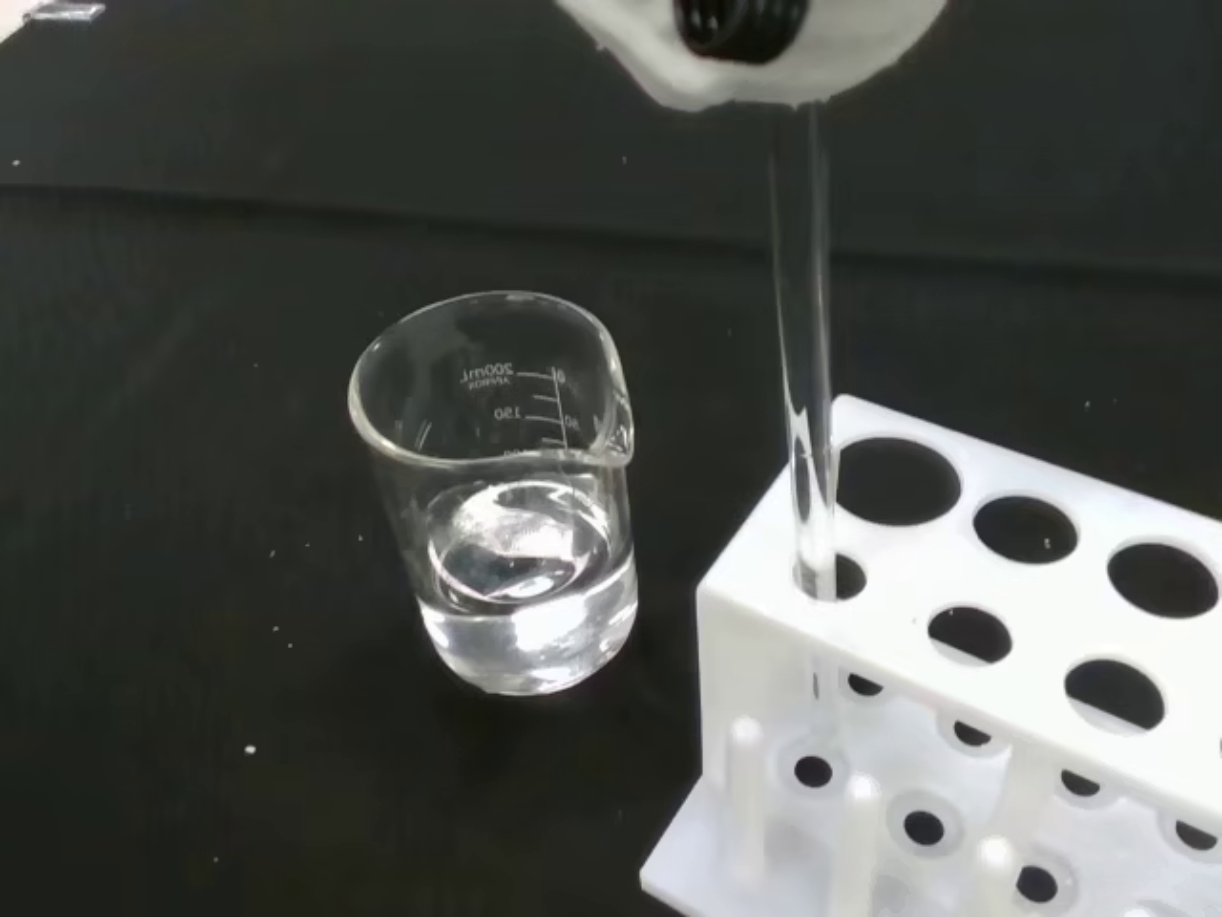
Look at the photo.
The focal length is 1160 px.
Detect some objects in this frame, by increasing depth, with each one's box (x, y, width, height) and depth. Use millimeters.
white test tube rack: [642, 397, 580, 520]; 224 mm
clear glass beaker: [349, 292, 289, 403]; 342 mm

